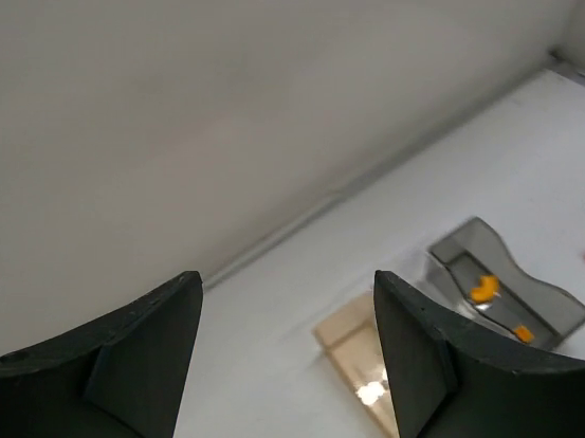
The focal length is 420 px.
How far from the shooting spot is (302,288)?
21.33 inches

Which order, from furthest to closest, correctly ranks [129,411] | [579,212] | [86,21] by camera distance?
[579,212] → [86,21] → [129,411]

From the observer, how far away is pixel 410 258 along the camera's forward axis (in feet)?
1.789

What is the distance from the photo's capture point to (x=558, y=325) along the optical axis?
1.484ft

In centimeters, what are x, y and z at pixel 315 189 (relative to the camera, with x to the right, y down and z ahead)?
(3.5, -4.3, 61.5)

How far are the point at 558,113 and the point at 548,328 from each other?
0.383 meters

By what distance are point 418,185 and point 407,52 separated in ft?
0.618

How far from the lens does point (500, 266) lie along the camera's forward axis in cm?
49.3

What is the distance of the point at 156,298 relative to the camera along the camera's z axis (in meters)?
0.113

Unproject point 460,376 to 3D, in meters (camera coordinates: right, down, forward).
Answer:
(0.028, 0.026, 0.067)

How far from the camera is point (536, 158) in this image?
61.5 cm

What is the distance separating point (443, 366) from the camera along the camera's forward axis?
2.92 inches

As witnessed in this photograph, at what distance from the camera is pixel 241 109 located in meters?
0.433

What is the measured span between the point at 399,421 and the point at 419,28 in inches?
20.26

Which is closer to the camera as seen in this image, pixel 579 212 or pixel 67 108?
pixel 67 108

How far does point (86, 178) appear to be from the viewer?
14.93 inches

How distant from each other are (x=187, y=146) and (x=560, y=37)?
739 mm

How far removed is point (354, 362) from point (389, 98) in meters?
0.352

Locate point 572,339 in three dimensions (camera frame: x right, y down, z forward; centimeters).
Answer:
(31.8, 13.6, 45.4)

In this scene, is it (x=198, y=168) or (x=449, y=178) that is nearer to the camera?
(x=198, y=168)

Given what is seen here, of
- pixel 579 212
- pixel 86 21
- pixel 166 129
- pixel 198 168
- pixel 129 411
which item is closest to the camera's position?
pixel 129 411

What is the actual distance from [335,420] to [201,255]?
267 mm

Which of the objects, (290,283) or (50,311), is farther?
(290,283)
